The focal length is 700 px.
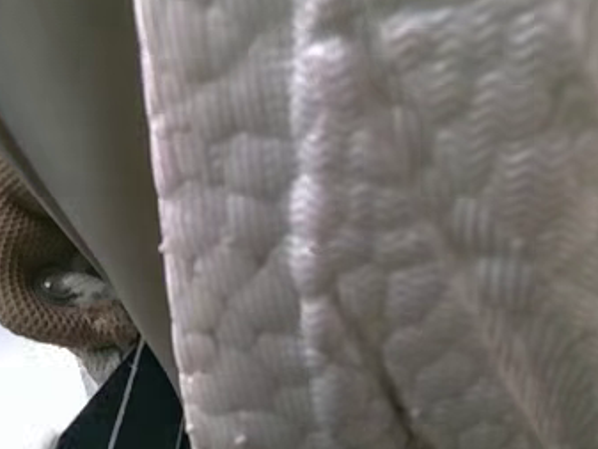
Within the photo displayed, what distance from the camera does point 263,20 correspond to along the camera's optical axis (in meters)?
0.064

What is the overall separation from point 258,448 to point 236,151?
1.09 inches

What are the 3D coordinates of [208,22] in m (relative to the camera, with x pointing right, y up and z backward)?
(-0.008, 0.018, -0.065)

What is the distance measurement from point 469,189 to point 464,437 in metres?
0.023

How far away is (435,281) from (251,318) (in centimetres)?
1.8

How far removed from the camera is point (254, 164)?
6.7 centimetres

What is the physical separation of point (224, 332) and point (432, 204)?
23mm

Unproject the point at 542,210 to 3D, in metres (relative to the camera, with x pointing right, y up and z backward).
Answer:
(0.023, 0.001, -0.067)

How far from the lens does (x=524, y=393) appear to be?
0.061 m

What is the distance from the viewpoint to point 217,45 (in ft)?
0.216

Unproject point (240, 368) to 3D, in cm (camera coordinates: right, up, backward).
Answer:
(-0.5, -1.2, -5.9)

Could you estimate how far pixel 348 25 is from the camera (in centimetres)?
6.2

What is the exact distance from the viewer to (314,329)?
6.0 cm

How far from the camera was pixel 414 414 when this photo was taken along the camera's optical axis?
59mm

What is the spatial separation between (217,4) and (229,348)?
31 millimetres

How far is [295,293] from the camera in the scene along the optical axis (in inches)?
2.45

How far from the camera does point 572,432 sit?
0.202 ft

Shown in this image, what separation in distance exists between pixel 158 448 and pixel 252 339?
0.053 feet
